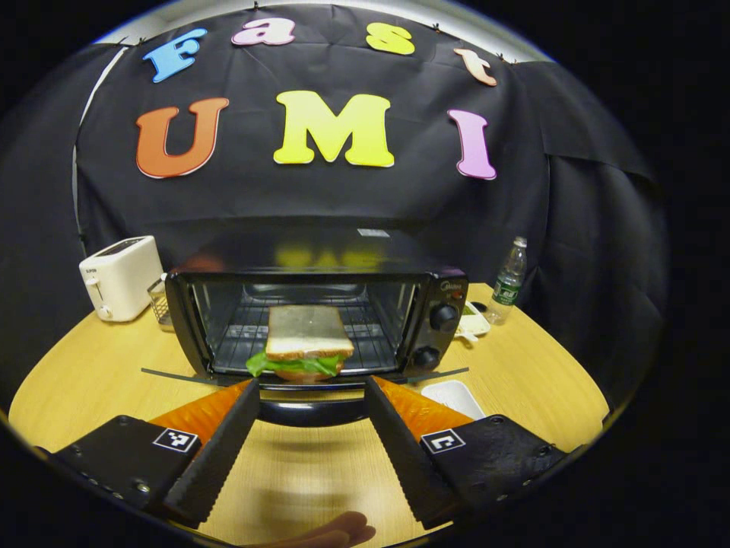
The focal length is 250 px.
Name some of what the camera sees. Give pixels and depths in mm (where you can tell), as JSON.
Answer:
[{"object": "glass door", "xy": [312, 392]}, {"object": "sandwich", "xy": [307, 342], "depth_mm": 256}, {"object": "water bottle", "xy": [508, 282]}, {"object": "round wooden table", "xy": [84, 380]}, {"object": "black electric oven", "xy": [442, 297], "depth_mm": 253}, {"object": "white toaster", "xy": [119, 278], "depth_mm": 272}]

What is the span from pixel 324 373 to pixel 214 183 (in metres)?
0.587

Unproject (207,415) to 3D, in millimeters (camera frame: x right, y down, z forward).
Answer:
(-70, 77, 78)

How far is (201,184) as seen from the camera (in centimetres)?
49.2

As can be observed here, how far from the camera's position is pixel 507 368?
1.127 ft

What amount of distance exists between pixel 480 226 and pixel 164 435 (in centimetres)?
85.3

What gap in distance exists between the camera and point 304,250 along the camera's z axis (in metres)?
0.281

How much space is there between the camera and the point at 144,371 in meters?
0.225

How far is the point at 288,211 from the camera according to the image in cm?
58.4

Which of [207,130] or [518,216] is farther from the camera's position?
[518,216]

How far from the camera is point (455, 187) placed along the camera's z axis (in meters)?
0.657

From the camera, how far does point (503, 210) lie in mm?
722

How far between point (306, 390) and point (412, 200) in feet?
1.933

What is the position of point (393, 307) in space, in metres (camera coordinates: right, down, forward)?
(0.038, 0.049, 0.317)

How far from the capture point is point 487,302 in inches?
22.23

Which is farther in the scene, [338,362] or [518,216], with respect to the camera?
[518,216]

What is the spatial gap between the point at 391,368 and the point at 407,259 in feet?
0.527
